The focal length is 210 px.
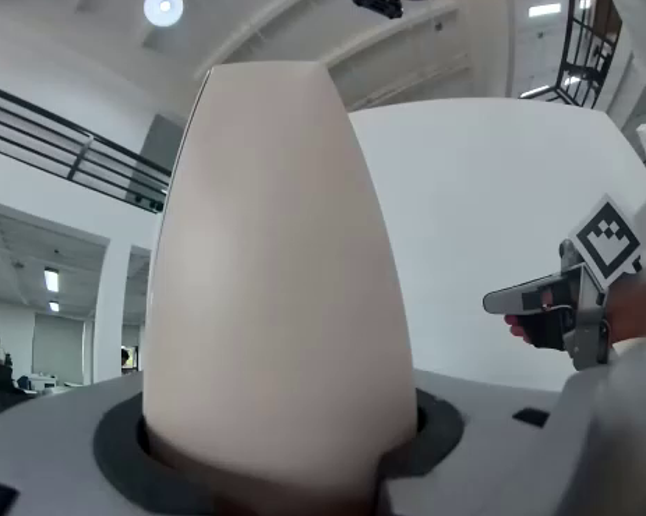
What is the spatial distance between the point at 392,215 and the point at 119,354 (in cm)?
238.8

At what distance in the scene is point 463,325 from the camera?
2.996 ft

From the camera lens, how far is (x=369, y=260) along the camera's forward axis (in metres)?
0.087

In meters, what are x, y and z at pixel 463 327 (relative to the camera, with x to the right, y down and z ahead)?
(0.669, 0.317, 0.910)

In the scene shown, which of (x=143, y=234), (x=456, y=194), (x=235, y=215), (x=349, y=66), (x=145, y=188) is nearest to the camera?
(x=235, y=215)

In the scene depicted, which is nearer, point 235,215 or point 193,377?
point 193,377

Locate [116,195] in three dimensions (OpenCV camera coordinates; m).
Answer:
(-2.365, -0.748, 1.668)

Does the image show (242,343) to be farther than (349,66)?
No

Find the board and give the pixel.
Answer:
(494, 202)

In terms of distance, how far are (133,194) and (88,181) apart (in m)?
0.591

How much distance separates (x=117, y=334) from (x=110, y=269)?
607mm

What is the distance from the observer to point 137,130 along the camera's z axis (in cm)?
208.2

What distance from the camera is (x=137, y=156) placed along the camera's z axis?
1936 mm

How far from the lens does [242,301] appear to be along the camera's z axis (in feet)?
0.231

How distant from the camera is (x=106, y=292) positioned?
4.070ft

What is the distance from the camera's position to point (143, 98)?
2.084 meters

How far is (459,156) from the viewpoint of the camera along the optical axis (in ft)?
3.982
